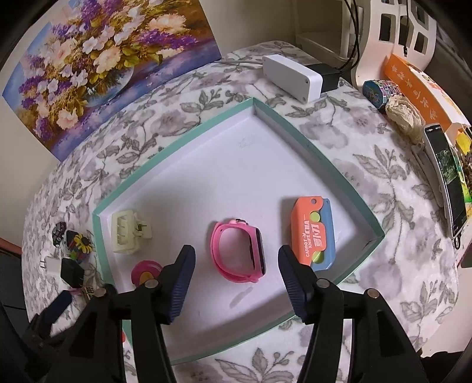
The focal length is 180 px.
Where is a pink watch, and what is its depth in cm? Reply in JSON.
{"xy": [256, 253], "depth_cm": 15.5}
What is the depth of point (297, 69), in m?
0.198
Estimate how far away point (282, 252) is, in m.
0.105
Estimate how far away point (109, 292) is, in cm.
6.4
